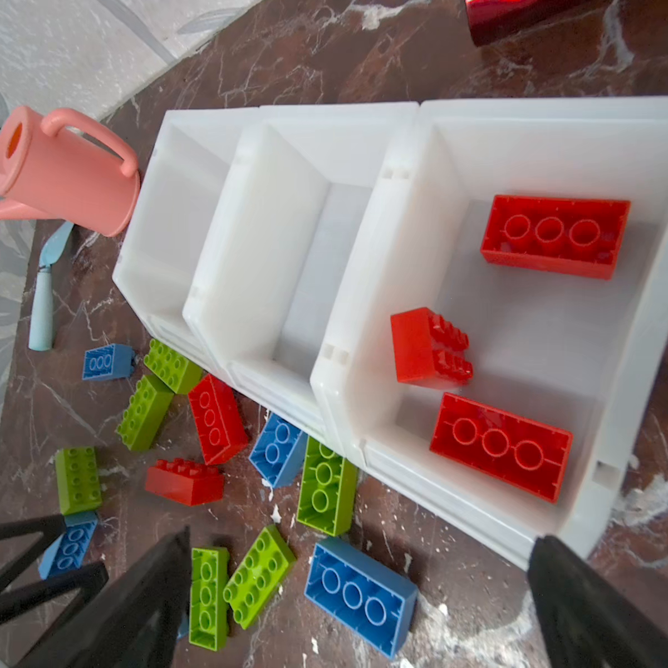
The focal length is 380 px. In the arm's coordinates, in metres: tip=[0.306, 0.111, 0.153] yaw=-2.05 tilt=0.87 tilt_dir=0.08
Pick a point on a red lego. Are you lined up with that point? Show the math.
Red lego: pixel (515, 448)
Going straight down, the gripper lands at: (463, 494)
Error right in the picture ≈ 0.022 m
Error up in the picture ≈ 0.019 m
Picture right, in the arm's axes = (cos(yaw), sin(yaw)) = (cos(-2.05), sin(-2.05)) = (-0.461, -0.887)
Picture up, in the arm's axes = (-sin(yaw), cos(yaw)) = (0.887, -0.461)
Move = error right * picture right + error up * picture up = 0.022 * (-0.461, -0.887) + 0.019 * (0.887, -0.461) = (0.007, -0.028) m
Goal = tip + move = (0.306, 0.111) + (0.007, -0.028) = (0.313, 0.083) m
Distance to move = sqrt(0.007^2 + (-0.028)^2) = 0.029 m
Lined up (within 0.02 m)? 0.029 >= 0.02, so no
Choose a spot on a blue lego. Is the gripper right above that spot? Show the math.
Blue lego: pixel (352, 585)
Going straight down, the gripper lands at: (463, 494)
Error right in the picture ≈ -0.079 m
Error up in the picture ≈ -0.057 m
Picture right, in the arm's axes = (cos(yaw), sin(yaw)) = (cos(-2.05), sin(-2.05)) = (-0.461, -0.887)
Picture up, in the arm's axes = (-sin(yaw), cos(yaw)) = (0.887, -0.461)
Move = error right * picture right + error up * picture up = -0.079 * (-0.461, -0.887) + (-0.057) * (0.887, -0.461) = (-0.014, 0.096) m
Goal = tip + move = (0.306, 0.111) + (-0.014, 0.096) = (0.292, 0.207) m
Distance to move = sqrt((-0.014)^2 + 0.096^2) = 0.097 m
Lined up (within 0.02 m)? 0.097 >= 0.02, so no
